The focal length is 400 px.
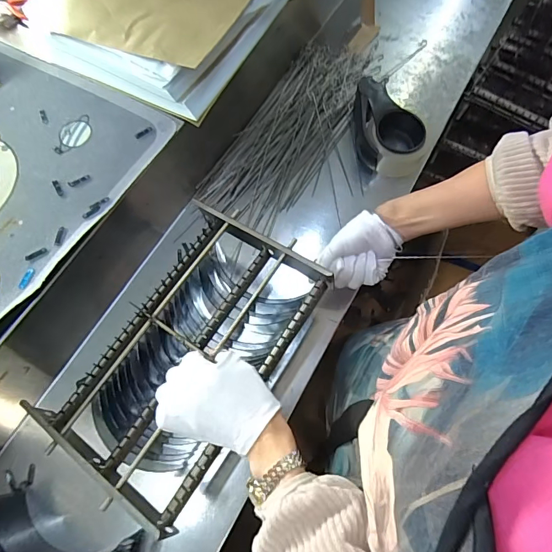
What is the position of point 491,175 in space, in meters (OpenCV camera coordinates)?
(0.233, -0.109, 0.430)

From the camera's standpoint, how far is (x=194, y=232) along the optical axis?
633 millimetres

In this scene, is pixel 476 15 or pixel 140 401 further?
pixel 476 15

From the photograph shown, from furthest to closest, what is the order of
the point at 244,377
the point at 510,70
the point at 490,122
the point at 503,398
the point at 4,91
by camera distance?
1. the point at 490,122
2. the point at 510,70
3. the point at 4,91
4. the point at 244,377
5. the point at 503,398

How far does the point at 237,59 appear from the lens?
0.550 m

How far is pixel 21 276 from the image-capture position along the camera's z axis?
0.453 meters

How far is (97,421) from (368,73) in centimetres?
71.5

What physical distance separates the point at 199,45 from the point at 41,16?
0.773 feet

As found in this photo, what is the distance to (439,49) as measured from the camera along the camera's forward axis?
768 millimetres

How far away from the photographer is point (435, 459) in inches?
6.83

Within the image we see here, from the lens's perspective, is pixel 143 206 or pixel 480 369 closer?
pixel 480 369

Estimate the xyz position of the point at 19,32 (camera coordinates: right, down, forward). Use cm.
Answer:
(-37.9, -36.1, 59.2)

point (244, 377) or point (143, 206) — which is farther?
point (143, 206)

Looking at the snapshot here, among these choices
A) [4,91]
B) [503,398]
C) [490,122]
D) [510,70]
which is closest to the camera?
[503,398]

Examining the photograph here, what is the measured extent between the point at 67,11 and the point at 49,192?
25.3 centimetres

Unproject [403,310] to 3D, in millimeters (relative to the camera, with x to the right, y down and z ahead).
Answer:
(325, 86, 1026)

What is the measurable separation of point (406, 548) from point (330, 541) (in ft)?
0.489

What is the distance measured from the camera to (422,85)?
2.408ft

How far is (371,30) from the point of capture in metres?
0.767

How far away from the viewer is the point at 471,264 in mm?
1216

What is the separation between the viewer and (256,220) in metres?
0.634

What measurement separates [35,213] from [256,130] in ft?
1.176

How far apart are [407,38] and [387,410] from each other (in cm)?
78.8
